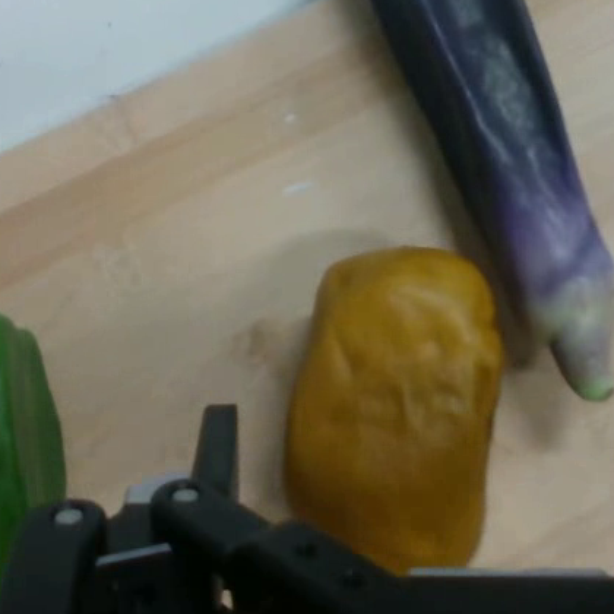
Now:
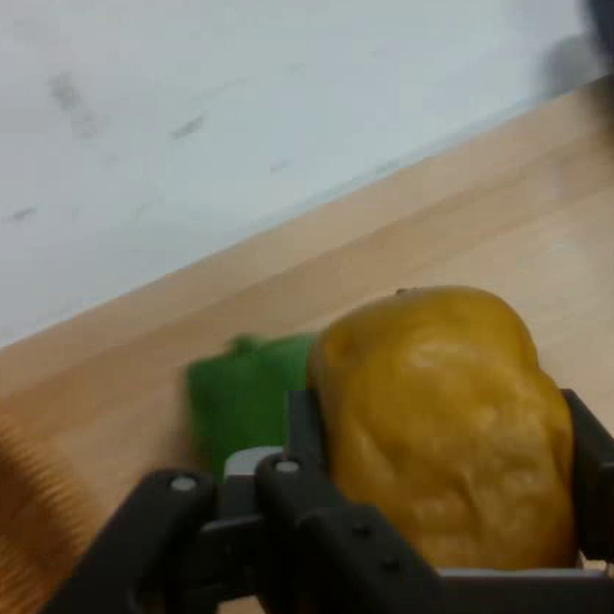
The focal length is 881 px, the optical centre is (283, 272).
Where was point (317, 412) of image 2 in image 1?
moved
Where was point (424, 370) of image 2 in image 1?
moved
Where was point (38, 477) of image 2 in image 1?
out of view
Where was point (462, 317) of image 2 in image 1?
moved
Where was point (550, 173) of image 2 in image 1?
[291, 97]
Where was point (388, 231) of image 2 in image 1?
[98, 171]
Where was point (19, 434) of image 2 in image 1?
out of view
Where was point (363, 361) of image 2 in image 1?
moved
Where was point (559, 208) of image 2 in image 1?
[300, 139]
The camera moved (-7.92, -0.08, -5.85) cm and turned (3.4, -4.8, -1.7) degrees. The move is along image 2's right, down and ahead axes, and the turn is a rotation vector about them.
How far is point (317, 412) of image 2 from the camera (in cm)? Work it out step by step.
Same point in image 1: it moved, so can't triangulate
Estimated depth ≈ 17.1 cm
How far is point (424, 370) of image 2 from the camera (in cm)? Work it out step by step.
Same point in image 1: it moved, so can't triangulate
Estimated depth ≈ 15.7 cm
